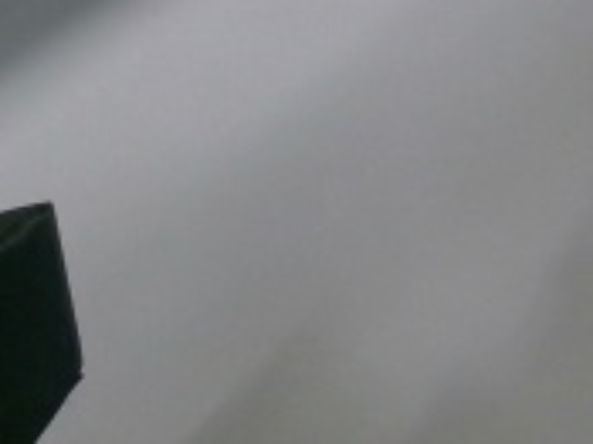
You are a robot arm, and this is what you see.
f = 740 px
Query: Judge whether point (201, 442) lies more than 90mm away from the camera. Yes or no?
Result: Yes
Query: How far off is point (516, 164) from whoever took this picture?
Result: 153mm
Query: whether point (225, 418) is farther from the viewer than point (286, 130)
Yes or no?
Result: No
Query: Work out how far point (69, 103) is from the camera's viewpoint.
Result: 174mm
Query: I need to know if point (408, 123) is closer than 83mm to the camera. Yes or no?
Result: No
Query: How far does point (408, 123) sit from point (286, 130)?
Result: 27mm
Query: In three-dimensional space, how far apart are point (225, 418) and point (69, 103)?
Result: 85mm
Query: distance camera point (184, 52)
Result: 180mm
